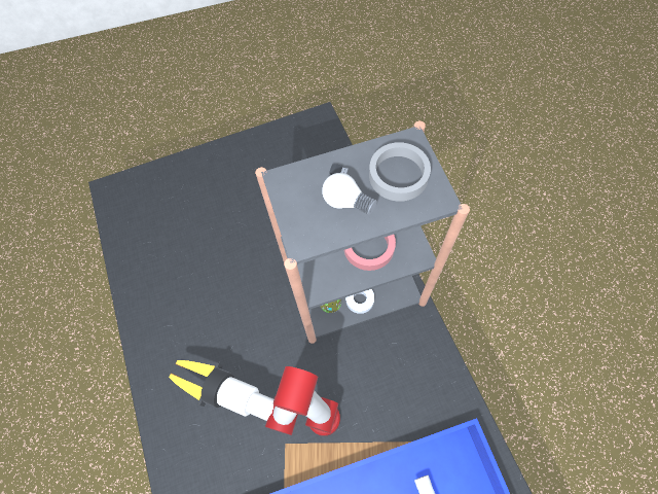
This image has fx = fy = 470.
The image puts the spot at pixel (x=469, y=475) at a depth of 98.5 cm.
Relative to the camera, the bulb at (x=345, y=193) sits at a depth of 70.2 cm.
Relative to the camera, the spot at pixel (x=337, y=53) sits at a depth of 249.5 cm.
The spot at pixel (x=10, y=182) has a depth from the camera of 222.6 cm.
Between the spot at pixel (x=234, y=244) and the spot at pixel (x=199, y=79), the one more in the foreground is the spot at pixel (x=234, y=244).
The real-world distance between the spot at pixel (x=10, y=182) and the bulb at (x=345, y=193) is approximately 216.4 cm.
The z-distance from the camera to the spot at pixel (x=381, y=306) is 113.9 cm.
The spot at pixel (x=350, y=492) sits 98.1 cm from the camera.
